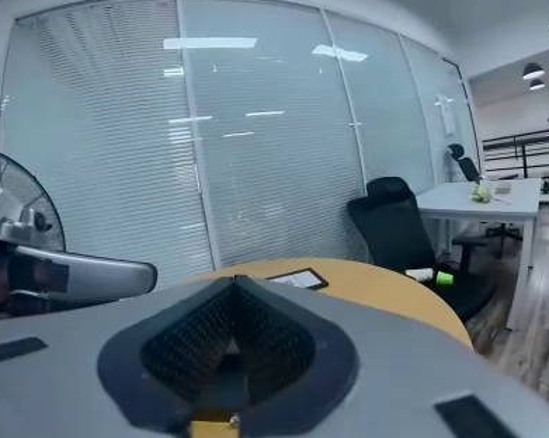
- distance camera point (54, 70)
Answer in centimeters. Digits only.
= 54.7
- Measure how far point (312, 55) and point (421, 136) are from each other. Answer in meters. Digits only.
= 1.286
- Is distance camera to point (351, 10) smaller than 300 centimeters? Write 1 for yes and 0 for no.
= 1
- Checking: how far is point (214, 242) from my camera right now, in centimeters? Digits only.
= 105.3
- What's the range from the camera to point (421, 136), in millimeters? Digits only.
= 1726
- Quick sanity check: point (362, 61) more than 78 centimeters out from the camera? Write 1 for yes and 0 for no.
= 1
